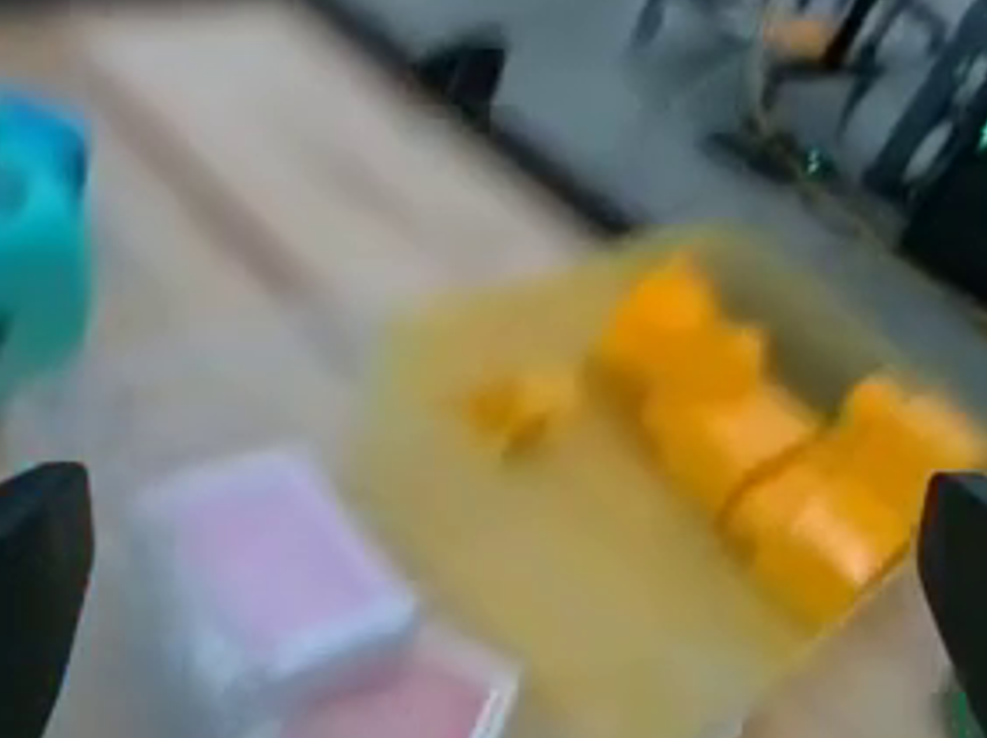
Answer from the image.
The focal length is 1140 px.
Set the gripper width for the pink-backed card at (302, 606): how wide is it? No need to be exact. 61 mm.
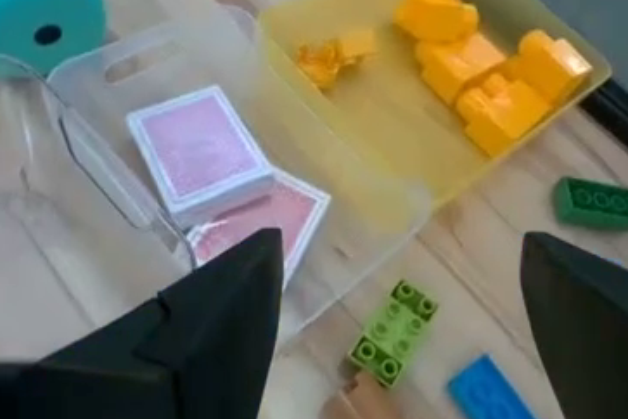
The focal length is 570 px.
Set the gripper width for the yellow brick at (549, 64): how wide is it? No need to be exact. 60 mm.
